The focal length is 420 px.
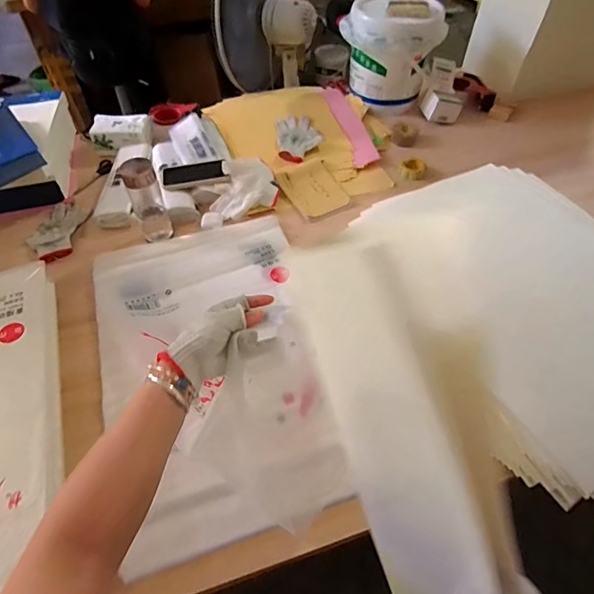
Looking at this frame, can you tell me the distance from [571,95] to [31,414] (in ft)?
5.429

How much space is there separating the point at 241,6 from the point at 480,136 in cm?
80.6

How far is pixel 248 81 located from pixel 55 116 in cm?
64.7

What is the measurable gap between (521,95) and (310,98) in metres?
0.649

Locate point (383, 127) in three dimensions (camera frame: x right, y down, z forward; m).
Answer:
(0.245, -0.487, 1.194)

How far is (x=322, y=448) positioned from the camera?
62.2 centimetres

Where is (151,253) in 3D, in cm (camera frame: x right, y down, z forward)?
(-30.9, -9.3, 86.6)

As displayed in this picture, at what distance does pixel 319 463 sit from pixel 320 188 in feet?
2.168

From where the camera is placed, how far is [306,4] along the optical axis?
1213 mm

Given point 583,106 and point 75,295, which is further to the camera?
point 583,106

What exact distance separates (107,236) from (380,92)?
86.8cm

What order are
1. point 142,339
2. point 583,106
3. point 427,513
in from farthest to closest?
point 583,106 → point 142,339 → point 427,513

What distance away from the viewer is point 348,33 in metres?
1.151

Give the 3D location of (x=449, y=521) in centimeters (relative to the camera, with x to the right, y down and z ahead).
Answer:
(12.2, 18.0, 34.6)

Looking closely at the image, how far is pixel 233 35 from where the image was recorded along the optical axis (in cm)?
127.8

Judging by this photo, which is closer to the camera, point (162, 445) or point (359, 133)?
point (162, 445)

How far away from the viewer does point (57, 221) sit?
948 millimetres

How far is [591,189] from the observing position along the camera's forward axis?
1033mm

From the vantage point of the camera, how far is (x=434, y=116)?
1.221m

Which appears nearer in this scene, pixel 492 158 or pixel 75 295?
pixel 75 295

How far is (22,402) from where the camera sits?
58.9 centimetres

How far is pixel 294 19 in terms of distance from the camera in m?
1.249

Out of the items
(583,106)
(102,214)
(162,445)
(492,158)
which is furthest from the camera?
(583,106)
